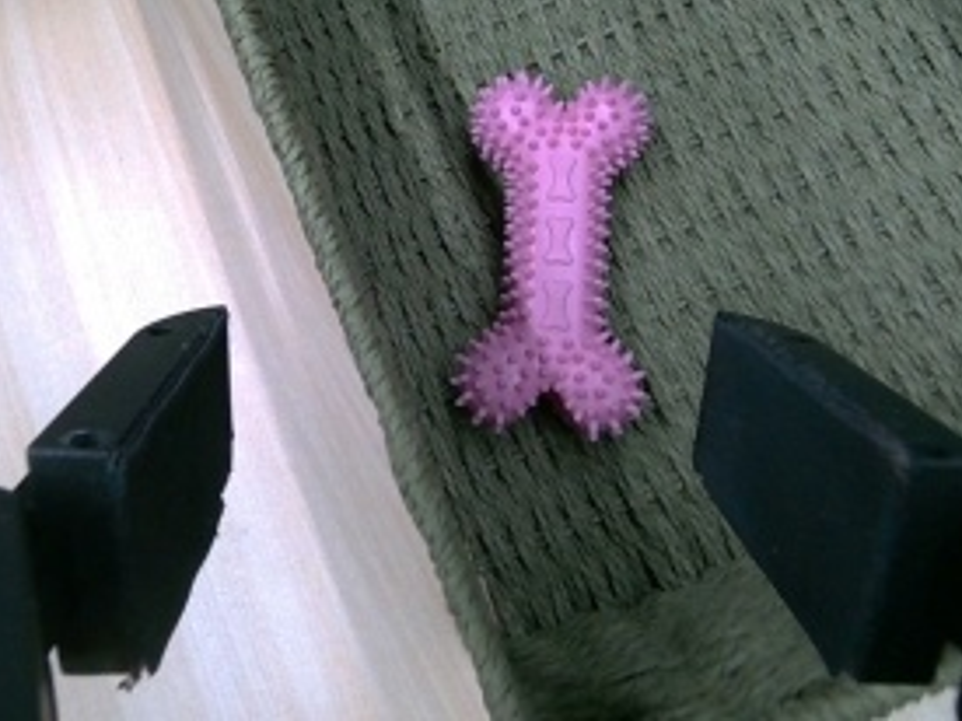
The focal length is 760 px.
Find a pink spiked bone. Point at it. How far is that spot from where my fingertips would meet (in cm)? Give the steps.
Where the fingertips would meet: pixel (450, 345), depth ~ 11.2 cm
Pink spiked bone: pixel (557, 148), depth ~ 24.1 cm
Ahead = object depth - fingertip depth = 24.1 - 11.2 = 12.9 cm
Right of the fingertips ~ 4.4 cm
Down from the fingertips ~ -5.5 cm
Distance = sqrt(ahead**2 + right**2 + down**2) = sqrt(12.9**2 + 4.4**2 + (-5.5)**2) = 14.7 cm
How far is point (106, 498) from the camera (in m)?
0.067
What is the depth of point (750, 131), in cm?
26.7
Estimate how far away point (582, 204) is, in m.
0.238
